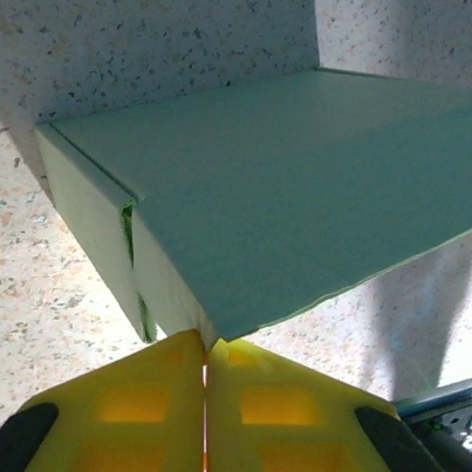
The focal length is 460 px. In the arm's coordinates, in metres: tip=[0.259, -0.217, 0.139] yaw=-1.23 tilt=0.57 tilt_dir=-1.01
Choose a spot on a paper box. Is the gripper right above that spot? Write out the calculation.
Paper box: at (226, 209)
Where the gripper would land: (146, 292)
Offset right in the picture ≈ 0.019 m
Offset up in the picture ≈ 0.021 m
Picture right, in the arm's axes = (cos(yaw), sin(yaw)) = (cos(-1.23), sin(-1.23)) = (0.334, -0.942)
Picture up, in the arm's axes = (-sin(yaw), cos(yaw)) = (0.942, 0.334)
Move = offset right * picture right + offset up * picture up = 0.019 * (0.334, -0.942) + 0.021 * (0.942, 0.334) = (0.026, -0.011) m
Goal = tip + move = (0.259, -0.217) + (0.026, -0.011) = (0.285, -0.228) m
Length of the move = sqrt(0.026^2 + (-0.011)^2) = 0.028 m
Lined up (within 0.02 m)? 0.028 >= 0.02, so no
